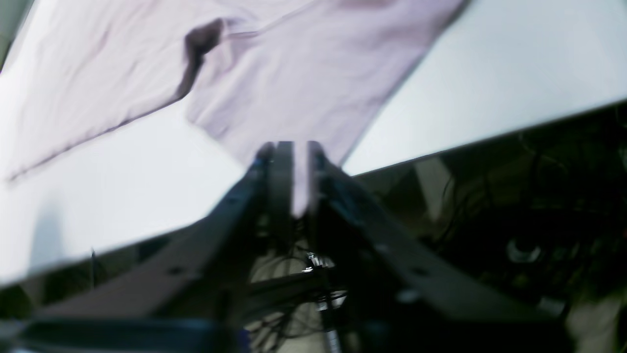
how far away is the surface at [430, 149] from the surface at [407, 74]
About 57 millimeters.
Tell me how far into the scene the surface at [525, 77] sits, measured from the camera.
Maybe 159 millimeters.
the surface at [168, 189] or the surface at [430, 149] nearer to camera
The surface at [430, 149] sits closer.
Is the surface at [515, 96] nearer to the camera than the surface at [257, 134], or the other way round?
The closer one is the surface at [515, 96].
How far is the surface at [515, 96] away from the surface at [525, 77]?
It comes to 13 millimeters.
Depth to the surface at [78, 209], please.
About 291 millimeters from the camera.
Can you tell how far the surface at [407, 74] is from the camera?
About 187 millimeters from the camera.
